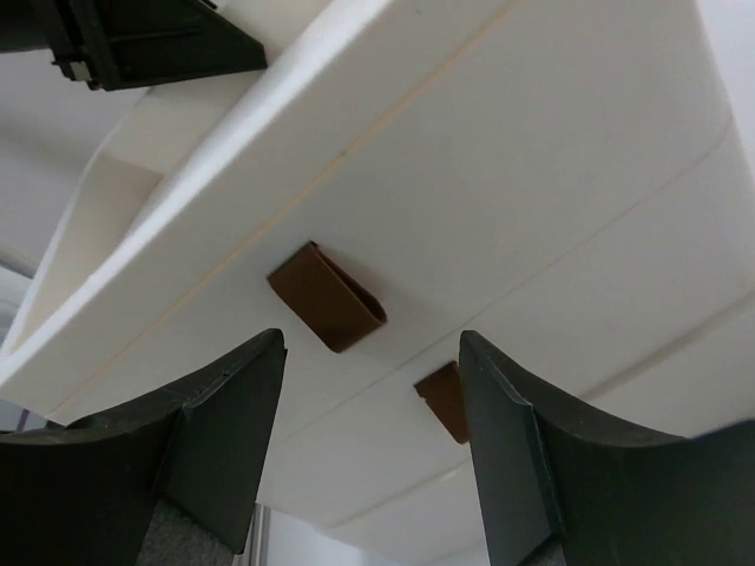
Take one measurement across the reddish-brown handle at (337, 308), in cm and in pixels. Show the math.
Physical size ≈ 3.5 cm
Edge pixels: (289, 258), (364, 336)
Size in pixels = √((364 − 289)² + (336 − 258)²) = 108 px
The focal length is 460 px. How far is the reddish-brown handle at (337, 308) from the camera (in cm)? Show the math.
Depth = focal length × physical size / size in pixels = 460 × 3.5 / 108 = 14.9 cm
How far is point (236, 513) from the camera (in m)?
0.10
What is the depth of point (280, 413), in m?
0.19
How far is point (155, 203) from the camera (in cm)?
24.7
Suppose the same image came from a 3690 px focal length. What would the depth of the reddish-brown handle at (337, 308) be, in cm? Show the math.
Depth = focal length × physical size / size in pixels = 3690 × 3.5 / 108 = 119.6 cm
